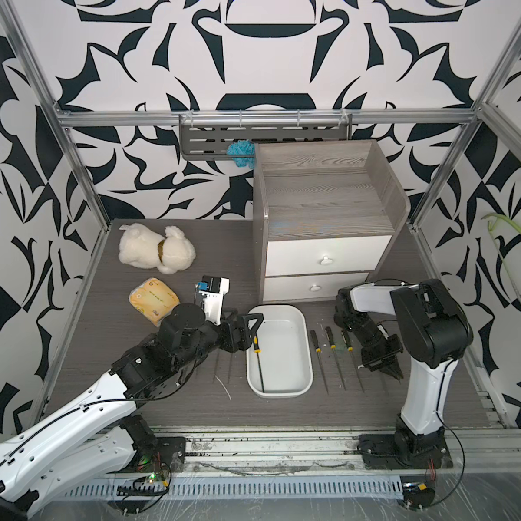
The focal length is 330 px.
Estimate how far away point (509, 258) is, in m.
0.848
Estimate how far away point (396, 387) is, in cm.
85.8
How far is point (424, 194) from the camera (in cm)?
118.3
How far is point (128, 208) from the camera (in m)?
1.218
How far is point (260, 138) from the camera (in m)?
0.958
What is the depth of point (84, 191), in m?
1.114
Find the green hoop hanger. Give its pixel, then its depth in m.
(494, 217), 0.855 m
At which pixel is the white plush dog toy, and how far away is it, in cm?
(140, 247), 99.9 cm
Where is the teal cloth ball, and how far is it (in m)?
(243, 152), 0.921 m
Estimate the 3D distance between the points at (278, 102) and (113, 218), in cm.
73.2
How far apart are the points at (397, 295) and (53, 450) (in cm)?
56.2
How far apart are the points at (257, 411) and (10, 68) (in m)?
1.019
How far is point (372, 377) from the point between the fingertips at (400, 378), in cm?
7.0
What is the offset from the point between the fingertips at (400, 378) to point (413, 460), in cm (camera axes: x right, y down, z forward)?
-3.9, 11.9, -14.4
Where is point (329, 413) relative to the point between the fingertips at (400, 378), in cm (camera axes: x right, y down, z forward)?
-18.4, 7.9, -1.9
